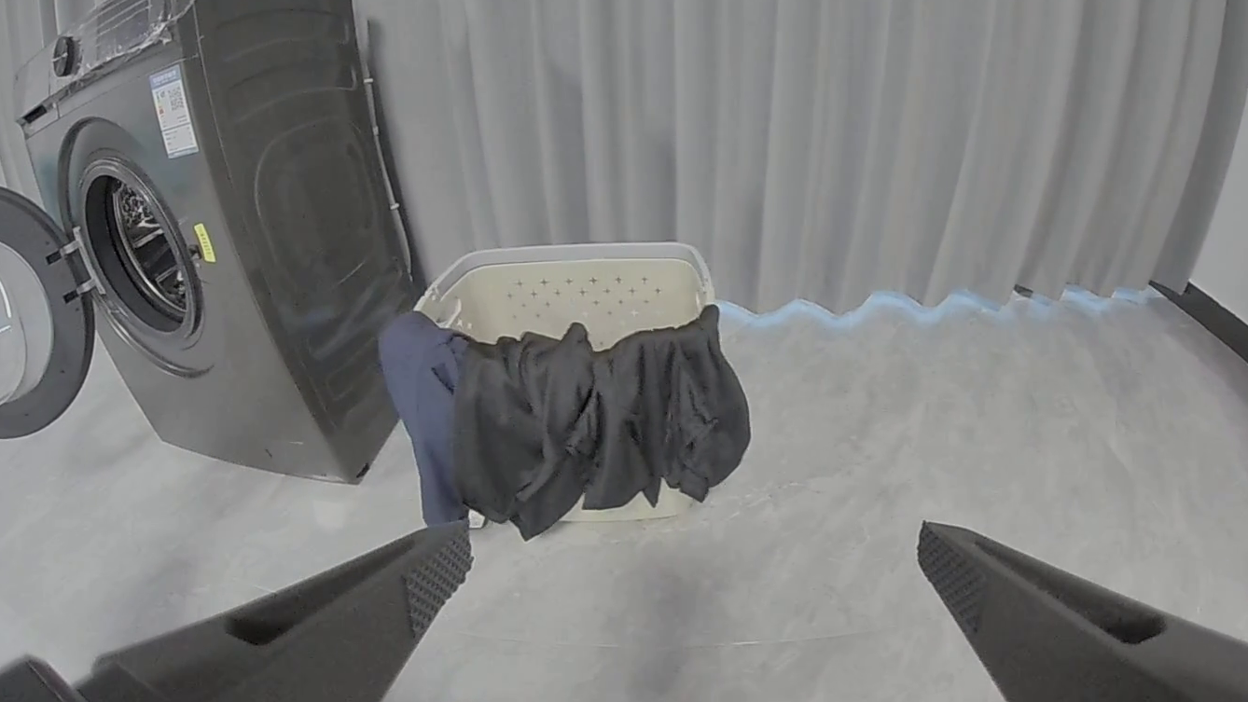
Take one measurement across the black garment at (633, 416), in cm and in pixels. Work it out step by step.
Real size: about 33.5 cm
Opposite edges: (455, 449), (744, 396)
Size in the image = sqrt((744 - 455)^2 + (449 - 396)^2) = 294 px
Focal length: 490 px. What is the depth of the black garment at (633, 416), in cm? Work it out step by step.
Distance = focal length * real size / size in the image = 490 * 33.5 / 294 = 55.8 cm
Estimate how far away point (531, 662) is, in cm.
50.1
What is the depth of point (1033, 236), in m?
1.093
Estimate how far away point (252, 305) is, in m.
0.532
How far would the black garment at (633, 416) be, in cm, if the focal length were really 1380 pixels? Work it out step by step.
Distance = focal length * real size / size in the image = 1380 * 33.5 / 294 = 157.2 cm
